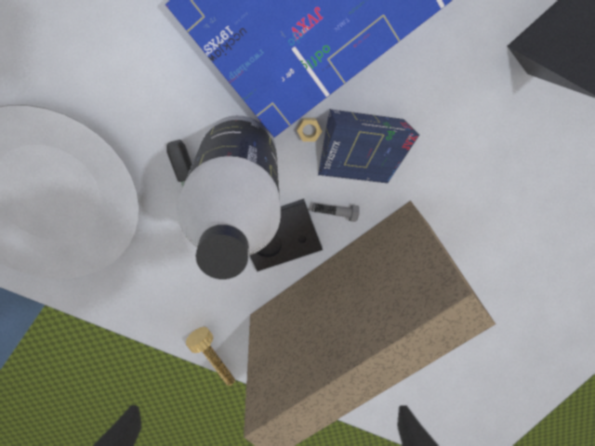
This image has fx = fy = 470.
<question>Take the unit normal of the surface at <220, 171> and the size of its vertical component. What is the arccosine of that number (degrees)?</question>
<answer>61 degrees</answer>
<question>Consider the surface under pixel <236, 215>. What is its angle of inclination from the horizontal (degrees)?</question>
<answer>59 degrees</answer>
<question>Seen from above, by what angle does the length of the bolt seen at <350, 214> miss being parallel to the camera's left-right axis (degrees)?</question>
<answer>11 degrees</answer>
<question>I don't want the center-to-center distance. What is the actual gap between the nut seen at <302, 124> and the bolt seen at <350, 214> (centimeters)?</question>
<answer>6 centimeters</answer>
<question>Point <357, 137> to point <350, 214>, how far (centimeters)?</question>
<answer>9 centimeters</answer>
